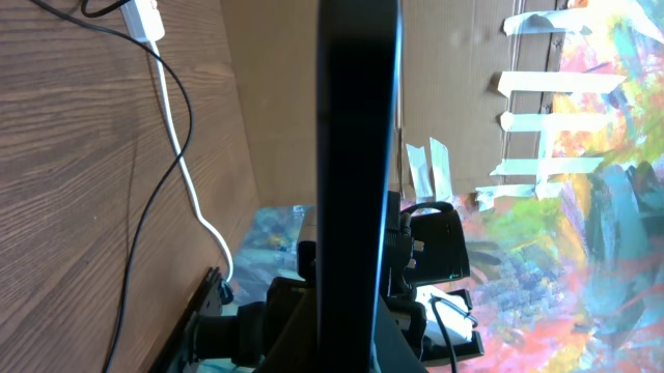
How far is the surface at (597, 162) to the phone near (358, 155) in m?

1.233m

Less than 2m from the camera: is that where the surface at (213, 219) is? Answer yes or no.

yes

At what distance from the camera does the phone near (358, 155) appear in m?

0.047m

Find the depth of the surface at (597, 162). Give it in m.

0.995m

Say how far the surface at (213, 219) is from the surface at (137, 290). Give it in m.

0.264m

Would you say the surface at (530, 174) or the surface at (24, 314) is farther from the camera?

the surface at (530, 174)

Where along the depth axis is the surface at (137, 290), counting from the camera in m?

0.438m

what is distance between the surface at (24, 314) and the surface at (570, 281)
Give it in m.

1.422m

